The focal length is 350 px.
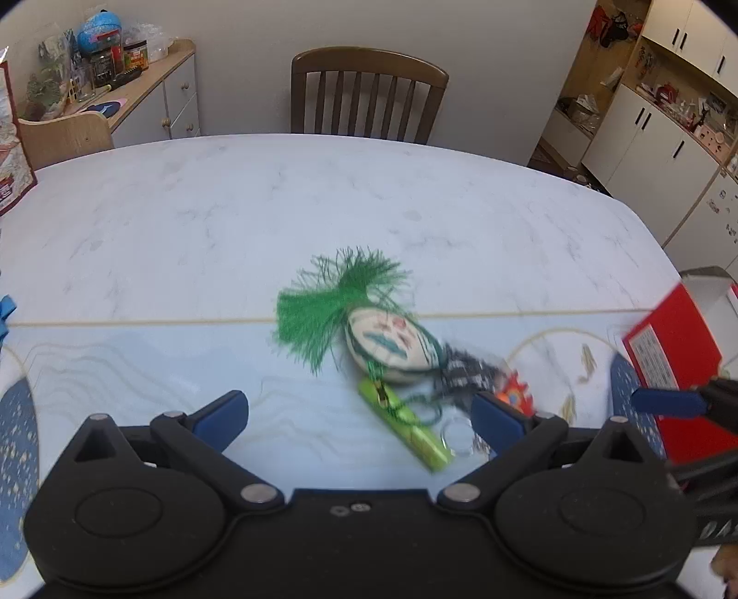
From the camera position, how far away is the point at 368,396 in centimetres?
22.7

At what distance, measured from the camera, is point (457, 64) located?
87.8 cm

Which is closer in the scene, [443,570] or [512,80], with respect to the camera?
[443,570]

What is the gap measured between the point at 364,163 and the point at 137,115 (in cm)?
46.1

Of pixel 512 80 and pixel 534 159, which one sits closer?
pixel 512 80

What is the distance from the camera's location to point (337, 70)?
0.774m

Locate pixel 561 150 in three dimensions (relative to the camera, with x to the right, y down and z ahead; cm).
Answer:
(167.8, -138.8, 231.1)

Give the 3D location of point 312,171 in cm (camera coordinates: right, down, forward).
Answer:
(-5.9, -17.0, 38.2)

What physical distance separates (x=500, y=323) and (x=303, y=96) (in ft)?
2.774

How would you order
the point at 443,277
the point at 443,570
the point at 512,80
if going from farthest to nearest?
the point at 512,80 > the point at 443,277 > the point at 443,570

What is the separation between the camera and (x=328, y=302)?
27.5cm

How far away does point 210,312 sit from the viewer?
256 millimetres

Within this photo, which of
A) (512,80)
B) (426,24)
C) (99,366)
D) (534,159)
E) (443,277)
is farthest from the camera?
(534,159)

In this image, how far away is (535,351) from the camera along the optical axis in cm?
28.5

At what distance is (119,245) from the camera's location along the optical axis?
0.914 ft

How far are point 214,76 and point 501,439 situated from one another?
3.750 ft

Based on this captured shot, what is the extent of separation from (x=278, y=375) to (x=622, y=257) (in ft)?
1.677

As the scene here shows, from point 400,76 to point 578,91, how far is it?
2.372 meters

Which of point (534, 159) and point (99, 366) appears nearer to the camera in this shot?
point (99, 366)

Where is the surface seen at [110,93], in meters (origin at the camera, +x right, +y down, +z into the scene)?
(-0.529, -0.466, 0.461)

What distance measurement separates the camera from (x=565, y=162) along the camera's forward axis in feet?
7.460

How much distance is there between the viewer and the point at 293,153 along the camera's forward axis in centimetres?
40.2

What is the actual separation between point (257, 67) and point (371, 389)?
1.036 m
